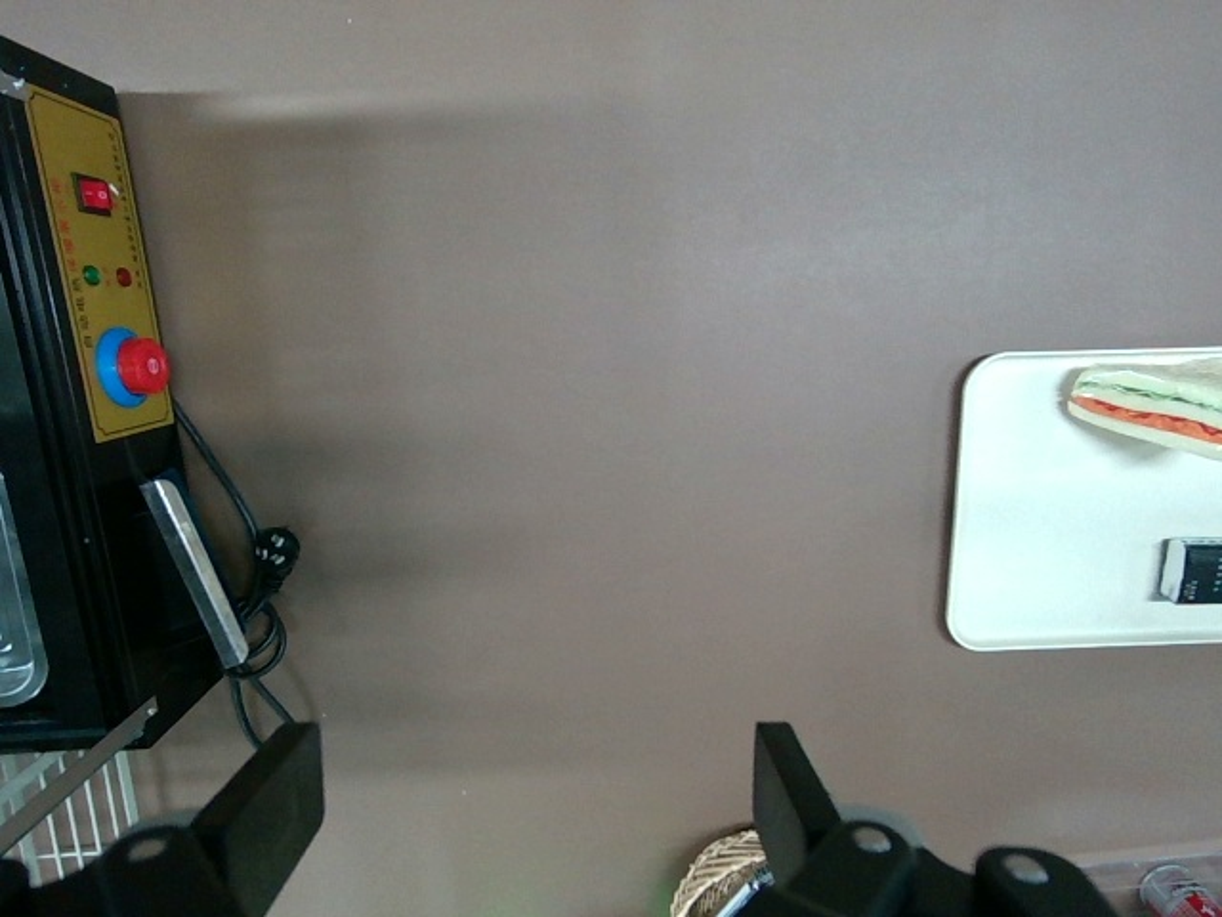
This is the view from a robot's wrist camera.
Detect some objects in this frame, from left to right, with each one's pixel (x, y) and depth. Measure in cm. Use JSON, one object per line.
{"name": "white wire rack", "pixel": [102, 809], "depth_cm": 66.1}
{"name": "white rectangular tray", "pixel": [1062, 524], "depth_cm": 61.9}
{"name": "sandwich", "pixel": [1171, 405], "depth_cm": 51.3}

